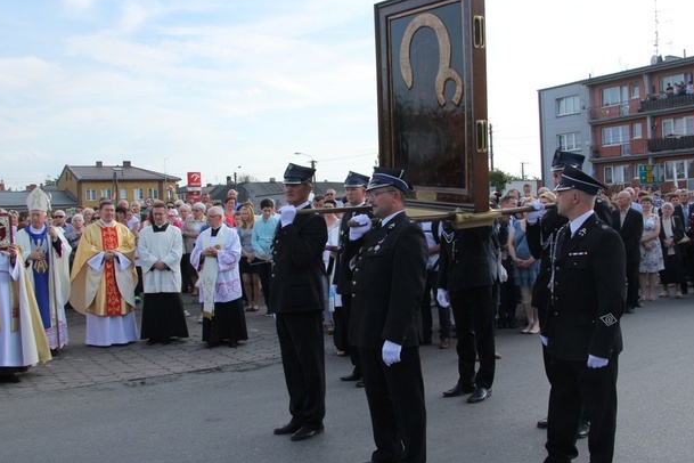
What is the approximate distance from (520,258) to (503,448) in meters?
5.71

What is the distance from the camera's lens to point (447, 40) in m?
4.88

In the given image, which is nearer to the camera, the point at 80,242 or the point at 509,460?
the point at 509,460

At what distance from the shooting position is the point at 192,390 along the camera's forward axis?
747 cm

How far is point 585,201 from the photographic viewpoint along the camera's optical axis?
14.7 ft

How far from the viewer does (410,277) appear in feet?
15.0

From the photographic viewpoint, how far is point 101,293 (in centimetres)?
1048

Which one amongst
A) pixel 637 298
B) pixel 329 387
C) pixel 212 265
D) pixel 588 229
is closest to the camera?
pixel 588 229

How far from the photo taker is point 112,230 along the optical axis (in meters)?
10.9

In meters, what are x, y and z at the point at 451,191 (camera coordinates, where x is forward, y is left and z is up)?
(4.99, -0.73, 0.28)

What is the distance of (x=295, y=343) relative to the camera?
5.85m

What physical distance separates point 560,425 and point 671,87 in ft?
174

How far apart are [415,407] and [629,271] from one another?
863 cm

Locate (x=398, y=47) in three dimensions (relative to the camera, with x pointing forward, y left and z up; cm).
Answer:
(551, -40, 142)

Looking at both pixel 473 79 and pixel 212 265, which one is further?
pixel 212 265

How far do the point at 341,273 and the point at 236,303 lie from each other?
2850mm

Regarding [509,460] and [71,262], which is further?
[71,262]

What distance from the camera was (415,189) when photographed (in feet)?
18.1

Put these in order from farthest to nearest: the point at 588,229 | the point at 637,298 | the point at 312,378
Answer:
the point at 637,298 > the point at 312,378 > the point at 588,229

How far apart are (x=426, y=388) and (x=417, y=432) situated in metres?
2.59

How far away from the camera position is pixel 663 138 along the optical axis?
169 feet

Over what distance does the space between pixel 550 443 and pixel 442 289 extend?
2584mm

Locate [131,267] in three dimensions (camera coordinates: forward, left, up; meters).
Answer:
(10.86, 3.27, -0.54)
